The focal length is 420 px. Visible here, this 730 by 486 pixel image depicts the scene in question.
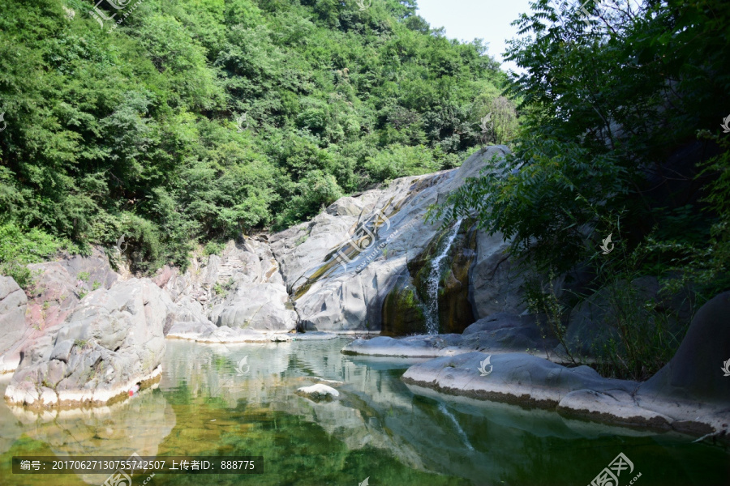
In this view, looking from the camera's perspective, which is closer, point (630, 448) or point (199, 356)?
point (630, 448)

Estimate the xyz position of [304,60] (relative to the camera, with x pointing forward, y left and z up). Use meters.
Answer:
(40.66, 5.89, 17.82)

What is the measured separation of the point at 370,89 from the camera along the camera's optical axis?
42.1 m

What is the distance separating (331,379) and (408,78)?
38121 mm

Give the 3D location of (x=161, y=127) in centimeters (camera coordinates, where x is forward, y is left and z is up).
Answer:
(2048, 1001, 567)

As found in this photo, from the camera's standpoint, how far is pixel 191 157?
78.3 feet

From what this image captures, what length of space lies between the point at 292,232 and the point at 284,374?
748 inches

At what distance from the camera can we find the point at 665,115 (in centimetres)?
726

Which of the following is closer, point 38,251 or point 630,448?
point 630,448

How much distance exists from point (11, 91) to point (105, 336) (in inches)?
414

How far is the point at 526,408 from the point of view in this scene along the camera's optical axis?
572 cm

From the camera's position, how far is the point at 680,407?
454 cm

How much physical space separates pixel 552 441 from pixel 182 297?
19.8m

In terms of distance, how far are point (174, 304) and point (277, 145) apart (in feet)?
52.8

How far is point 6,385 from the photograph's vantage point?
24.6 feet

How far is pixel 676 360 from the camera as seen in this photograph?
4.78 m

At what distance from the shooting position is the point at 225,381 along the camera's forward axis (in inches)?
316

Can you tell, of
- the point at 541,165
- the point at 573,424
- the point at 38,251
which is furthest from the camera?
the point at 38,251

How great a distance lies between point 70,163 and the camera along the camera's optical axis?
55.2ft

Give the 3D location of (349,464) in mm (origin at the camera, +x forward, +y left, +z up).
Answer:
(4062, 154, -2159)

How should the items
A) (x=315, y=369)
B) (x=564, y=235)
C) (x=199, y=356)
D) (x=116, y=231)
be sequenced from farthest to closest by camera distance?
(x=116, y=231) → (x=199, y=356) → (x=315, y=369) → (x=564, y=235)

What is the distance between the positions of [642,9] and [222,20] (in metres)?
39.0

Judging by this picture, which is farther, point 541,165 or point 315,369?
point 315,369
